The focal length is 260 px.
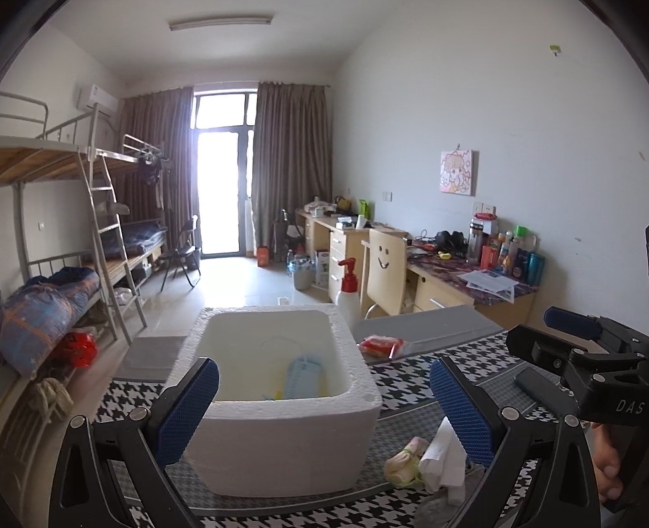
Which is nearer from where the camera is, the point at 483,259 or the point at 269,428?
the point at 269,428

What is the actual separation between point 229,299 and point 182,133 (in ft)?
8.40

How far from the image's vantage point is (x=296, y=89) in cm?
325.4

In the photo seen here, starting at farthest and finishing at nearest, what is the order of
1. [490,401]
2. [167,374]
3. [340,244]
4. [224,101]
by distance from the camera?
[224,101] > [340,244] > [167,374] > [490,401]

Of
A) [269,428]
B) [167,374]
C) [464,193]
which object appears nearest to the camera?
[269,428]

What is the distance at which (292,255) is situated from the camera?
3028 mm

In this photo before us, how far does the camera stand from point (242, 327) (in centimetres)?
29.4

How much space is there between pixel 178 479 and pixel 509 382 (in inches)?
22.46

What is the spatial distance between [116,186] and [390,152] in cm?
373.5

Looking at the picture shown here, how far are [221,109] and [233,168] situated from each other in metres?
1.02

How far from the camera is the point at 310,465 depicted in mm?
173

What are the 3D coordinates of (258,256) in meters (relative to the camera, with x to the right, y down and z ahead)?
(-0.894, -0.114, 3.410)

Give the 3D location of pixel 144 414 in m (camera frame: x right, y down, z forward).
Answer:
(-0.058, 0.047, 0.056)

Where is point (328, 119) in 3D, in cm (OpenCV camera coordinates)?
(6.9, -224.9, 353.6)

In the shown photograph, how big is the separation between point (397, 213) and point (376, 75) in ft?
5.28

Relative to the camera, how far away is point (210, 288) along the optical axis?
8.540 ft

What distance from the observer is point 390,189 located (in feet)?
7.50

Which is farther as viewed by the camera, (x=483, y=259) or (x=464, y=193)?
(x=464, y=193)

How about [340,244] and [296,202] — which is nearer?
[340,244]

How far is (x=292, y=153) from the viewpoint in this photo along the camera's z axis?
11.597ft

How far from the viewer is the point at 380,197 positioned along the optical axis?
2.46 metres

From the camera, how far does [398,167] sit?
6.932 ft

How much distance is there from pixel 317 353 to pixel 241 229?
369.9 centimetres
